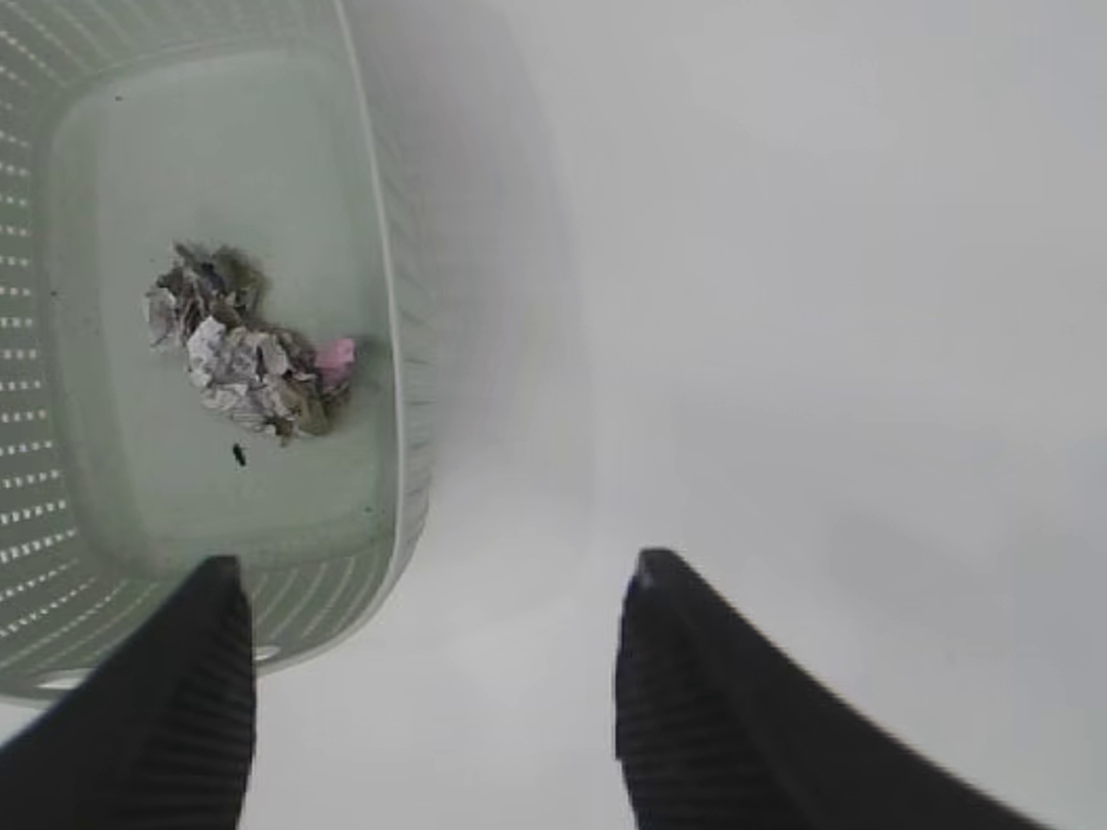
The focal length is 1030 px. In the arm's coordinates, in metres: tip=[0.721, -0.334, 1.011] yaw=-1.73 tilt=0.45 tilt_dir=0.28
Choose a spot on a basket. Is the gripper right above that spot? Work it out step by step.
Basket: pixel (59, 101)
Where the gripper would land: (551, 431)
Offset right in the picture ≈ -0.172 m
Offset up in the picture ≈ 0.114 m
Picture right, in the arm's axes = (cos(yaw), sin(yaw)) = (cos(-1.73), sin(-1.73)) = (-0.159, -0.987)
Picture up, in the arm's axes = (-sin(yaw), cos(yaw)) = (0.987, -0.159)
Move = offset right × picture right + offset up × picture up = -0.172 × (-0.159, -0.987) + 0.114 × (0.987, -0.159) = (0.140, 0.152) m
Goal = tip + move = (0.721, -0.334) + (0.140, 0.152) = (0.861, -0.182) m
Length of the move = √(0.140² + 0.152²) = 0.207 m
Lined up (within 0.02 m)? 0.207 ≥ 0.02, so no
